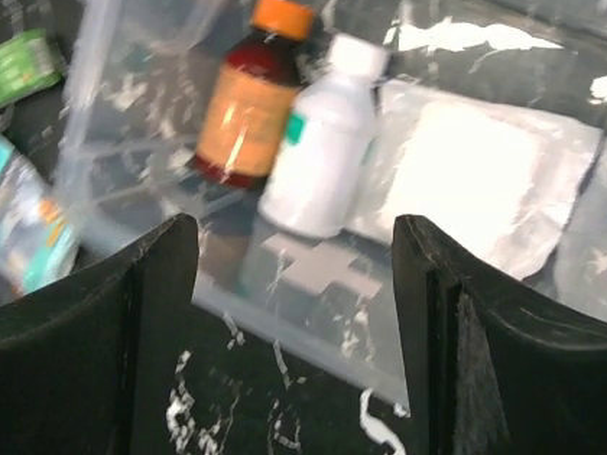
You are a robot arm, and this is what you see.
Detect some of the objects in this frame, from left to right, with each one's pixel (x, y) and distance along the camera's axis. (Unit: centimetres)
- white plastic bottle: [331, 127]; 27.5 cm
- clear plastic bag: [505, 182]; 27.3 cm

